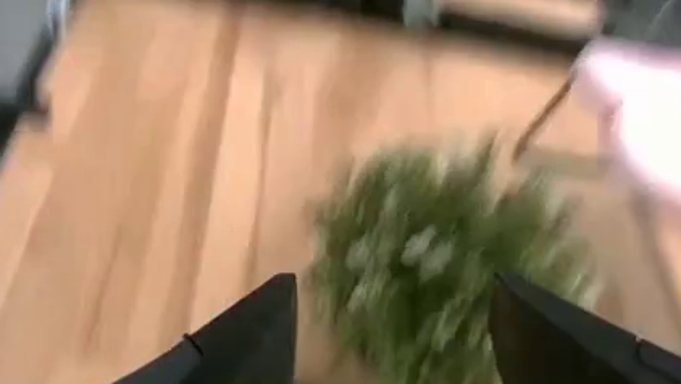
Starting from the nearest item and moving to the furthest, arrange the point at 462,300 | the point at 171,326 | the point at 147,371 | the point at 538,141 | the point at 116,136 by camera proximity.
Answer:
the point at 147,371 → the point at 462,300 → the point at 171,326 → the point at 116,136 → the point at 538,141

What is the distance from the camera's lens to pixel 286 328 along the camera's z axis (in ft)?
0.29

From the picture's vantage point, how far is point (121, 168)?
19.81 inches

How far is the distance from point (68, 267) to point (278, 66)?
13.03 inches

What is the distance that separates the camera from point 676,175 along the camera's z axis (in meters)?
0.40

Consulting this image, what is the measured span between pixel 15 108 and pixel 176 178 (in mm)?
171

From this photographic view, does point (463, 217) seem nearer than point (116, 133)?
Yes

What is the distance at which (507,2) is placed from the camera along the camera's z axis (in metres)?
0.83

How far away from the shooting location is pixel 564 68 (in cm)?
76.7

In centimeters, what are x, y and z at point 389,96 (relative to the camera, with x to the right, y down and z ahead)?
(6.1, -11.8, 64.9)

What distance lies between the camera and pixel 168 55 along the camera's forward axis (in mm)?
604

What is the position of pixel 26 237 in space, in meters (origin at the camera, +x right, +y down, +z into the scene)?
(-0.269, 0.040, 0.443)

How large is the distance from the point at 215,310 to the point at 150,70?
29.6 cm

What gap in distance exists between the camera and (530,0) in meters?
0.85

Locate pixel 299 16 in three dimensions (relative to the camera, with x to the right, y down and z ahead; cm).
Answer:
(-5.5, -23.4, 70.3)

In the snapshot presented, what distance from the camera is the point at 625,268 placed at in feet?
1.86

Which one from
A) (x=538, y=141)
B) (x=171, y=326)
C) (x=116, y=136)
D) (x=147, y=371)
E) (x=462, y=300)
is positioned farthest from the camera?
(x=538, y=141)

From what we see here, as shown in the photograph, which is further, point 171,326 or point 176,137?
point 176,137

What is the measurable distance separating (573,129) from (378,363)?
51.5cm

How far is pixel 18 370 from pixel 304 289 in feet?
0.75

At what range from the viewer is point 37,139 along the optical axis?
0.50m

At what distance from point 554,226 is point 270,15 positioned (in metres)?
0.51

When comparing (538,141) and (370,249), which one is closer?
(370,249)
